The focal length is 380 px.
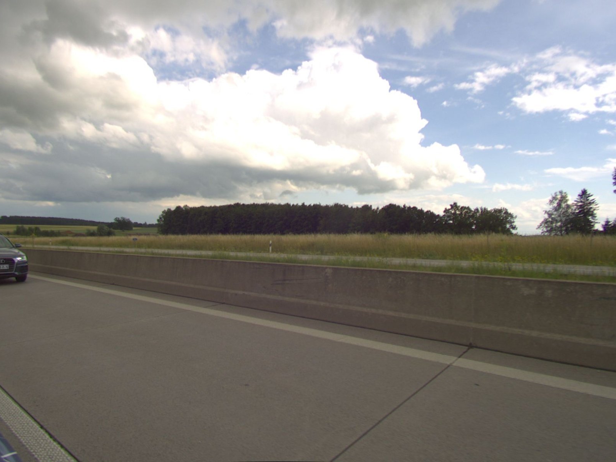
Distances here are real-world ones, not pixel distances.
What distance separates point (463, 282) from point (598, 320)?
1419mm

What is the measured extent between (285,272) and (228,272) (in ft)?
5.19

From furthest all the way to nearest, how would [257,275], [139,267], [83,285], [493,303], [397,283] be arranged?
[83,285] > [139,267] > [257,275] > [397,283] > [493,303]

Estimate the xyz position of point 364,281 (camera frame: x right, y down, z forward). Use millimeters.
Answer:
(881, 779, 6154)

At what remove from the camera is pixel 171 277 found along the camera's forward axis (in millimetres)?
9439

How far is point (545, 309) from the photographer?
469cm

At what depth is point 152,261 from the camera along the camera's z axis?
10048mm

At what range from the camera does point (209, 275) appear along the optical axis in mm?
8497

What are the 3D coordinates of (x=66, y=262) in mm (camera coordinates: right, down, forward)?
(-8866, 1125, 13523)

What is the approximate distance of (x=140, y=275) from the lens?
33.6ft

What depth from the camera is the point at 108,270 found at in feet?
37.7

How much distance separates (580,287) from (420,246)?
80.7 feet

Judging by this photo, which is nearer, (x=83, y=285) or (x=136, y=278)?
(x=136, y=278)

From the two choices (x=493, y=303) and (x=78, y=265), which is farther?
(x=78, y=265)

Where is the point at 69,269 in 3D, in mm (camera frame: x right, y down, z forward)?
(-8577, 1344, 13269)

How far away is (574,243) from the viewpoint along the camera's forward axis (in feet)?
78.7

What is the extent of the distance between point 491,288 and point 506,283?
0.61ft

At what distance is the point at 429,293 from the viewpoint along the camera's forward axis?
18.2 feet

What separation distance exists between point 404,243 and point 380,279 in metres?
25.4

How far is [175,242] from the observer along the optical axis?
4623 cm

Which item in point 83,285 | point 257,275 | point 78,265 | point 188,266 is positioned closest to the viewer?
point 257,275

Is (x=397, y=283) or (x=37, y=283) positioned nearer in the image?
(x=397, y=283)

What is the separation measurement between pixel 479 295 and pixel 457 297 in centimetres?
27
